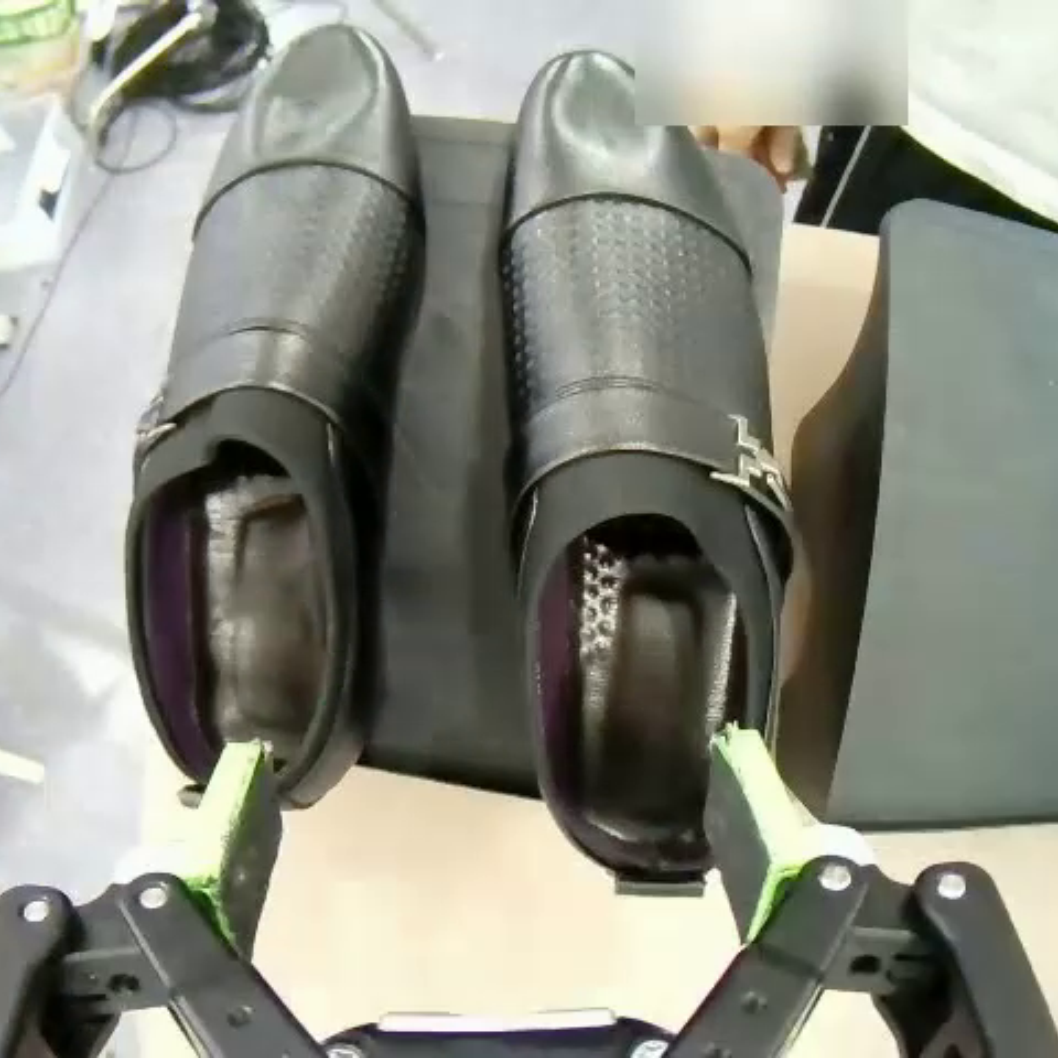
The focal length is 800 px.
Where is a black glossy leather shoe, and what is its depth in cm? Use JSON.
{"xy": [684, 519], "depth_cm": 19.0}
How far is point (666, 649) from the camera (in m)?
0.248
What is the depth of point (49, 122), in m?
1.254
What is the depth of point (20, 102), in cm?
126.6
